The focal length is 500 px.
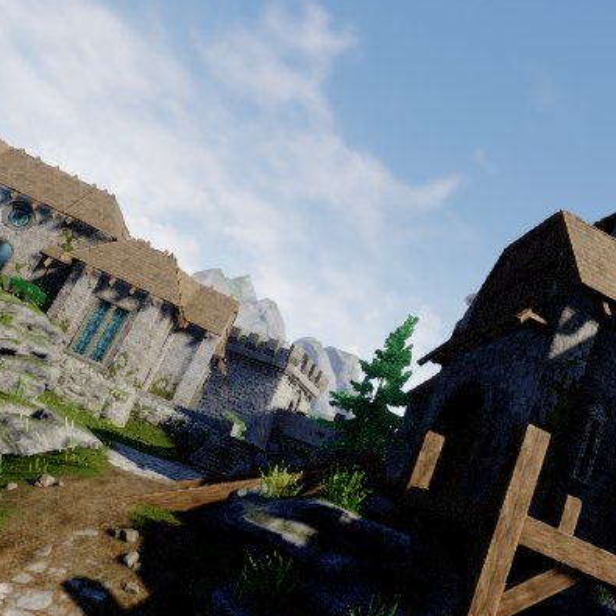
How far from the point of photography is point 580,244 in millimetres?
12994

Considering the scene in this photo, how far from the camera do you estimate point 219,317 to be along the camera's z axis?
3489 cm

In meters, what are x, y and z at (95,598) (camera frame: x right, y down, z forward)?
(-3.23, 4.45, 7.35)

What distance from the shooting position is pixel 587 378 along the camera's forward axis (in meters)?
11.2

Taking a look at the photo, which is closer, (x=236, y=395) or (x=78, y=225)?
(x=78, y=225)

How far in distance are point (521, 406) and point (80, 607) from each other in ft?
30.9

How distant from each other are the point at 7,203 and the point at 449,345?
31.0 meters

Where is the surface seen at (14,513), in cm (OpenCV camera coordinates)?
(-522, 373, 891)

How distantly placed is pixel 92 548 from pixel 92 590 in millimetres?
1032

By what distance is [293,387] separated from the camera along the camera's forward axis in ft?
185

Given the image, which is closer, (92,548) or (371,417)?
(92,548)

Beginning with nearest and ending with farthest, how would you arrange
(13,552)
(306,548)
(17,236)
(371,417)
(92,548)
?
(306,548)
(13,552)
(92,548)
(371,417)
(17,236)

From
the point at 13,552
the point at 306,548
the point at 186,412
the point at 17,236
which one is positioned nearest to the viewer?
the point at 306,548

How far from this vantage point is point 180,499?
407 inches

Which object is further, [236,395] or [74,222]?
[236,395]

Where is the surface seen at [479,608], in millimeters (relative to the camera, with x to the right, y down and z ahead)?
(1900, 3344, 5035)

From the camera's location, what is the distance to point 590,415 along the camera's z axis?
10.9 meters

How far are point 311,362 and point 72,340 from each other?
30.6 metres

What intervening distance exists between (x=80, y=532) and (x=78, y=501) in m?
1.10

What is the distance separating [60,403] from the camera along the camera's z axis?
2813cm

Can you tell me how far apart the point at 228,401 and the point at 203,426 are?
26991 millimetres

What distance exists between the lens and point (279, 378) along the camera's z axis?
54.0 metres

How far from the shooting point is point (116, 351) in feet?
98.3
